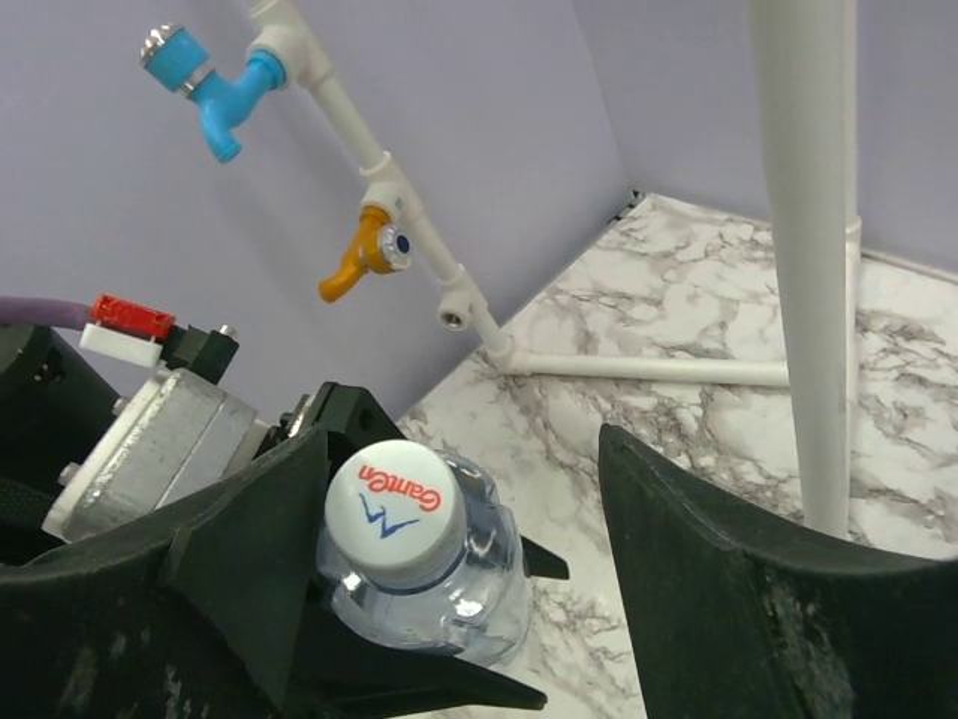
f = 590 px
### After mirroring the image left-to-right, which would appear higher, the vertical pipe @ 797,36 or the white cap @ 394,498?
The vertical pipe

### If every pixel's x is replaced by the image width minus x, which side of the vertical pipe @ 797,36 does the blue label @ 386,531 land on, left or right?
Right

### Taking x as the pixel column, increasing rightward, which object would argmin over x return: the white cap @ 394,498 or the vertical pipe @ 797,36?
The white cap

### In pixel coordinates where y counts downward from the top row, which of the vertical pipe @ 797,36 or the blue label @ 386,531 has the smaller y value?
The vertical pipe

